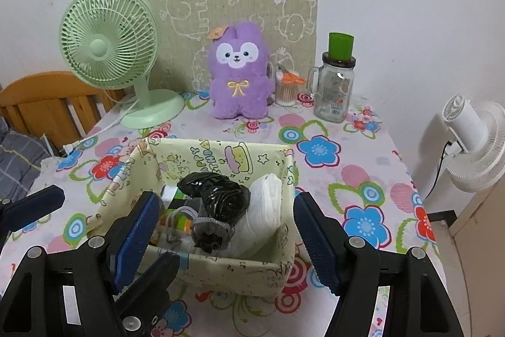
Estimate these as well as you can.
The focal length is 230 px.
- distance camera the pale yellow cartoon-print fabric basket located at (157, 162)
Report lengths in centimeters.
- 31.5 cm
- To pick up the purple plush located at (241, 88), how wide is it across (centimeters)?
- 12.0 cm
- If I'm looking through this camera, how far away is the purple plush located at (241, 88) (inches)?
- 18.3 in
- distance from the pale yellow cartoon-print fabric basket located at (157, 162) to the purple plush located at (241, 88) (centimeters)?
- 23.9 cm
